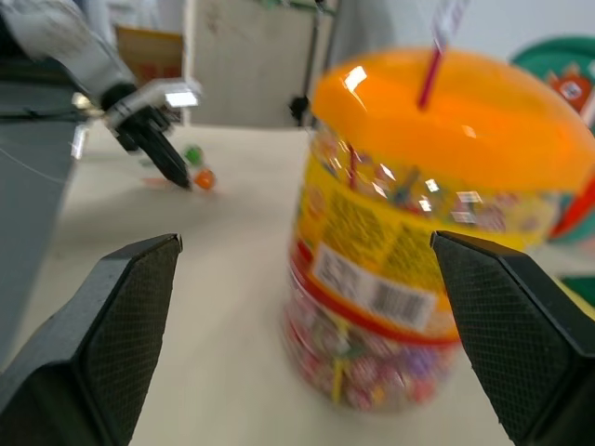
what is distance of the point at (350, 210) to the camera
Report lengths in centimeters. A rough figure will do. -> roughly 18 centimeters
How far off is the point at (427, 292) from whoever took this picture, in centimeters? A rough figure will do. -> roughly 18 centimeters
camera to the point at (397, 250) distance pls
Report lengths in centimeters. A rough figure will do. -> roughly 18 centimeters
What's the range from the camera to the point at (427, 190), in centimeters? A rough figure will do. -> roughly 16 centimeters
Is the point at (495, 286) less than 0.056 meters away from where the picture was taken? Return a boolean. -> false
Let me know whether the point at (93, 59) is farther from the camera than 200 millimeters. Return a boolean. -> true
